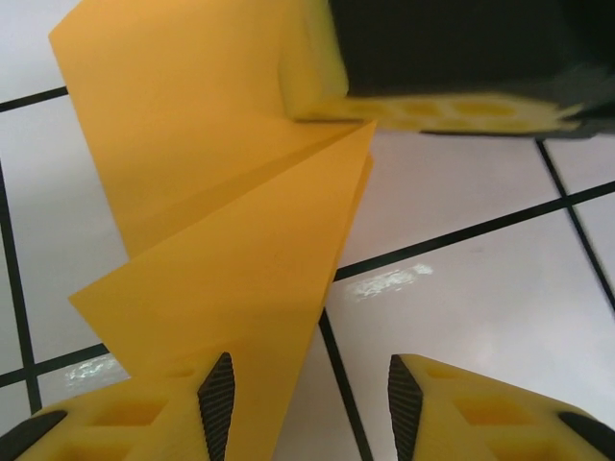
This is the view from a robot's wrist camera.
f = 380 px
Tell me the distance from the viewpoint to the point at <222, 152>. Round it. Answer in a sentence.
I'd estimate 14 cm.
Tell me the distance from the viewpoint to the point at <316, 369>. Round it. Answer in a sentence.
I'd estimate 13 cm.
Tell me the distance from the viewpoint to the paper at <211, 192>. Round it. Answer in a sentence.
I'd estimate 14 cm.
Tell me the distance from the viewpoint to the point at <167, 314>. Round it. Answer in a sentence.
I'd estimate 12 cm.
